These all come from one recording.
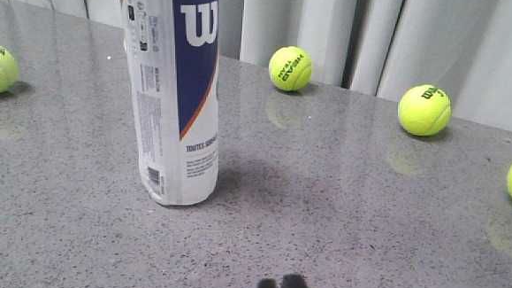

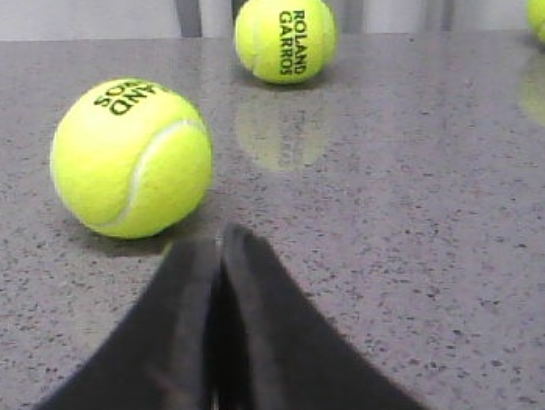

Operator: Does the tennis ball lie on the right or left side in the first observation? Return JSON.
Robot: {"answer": "right"}
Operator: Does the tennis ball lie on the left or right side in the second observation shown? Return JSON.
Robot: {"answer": "left"}
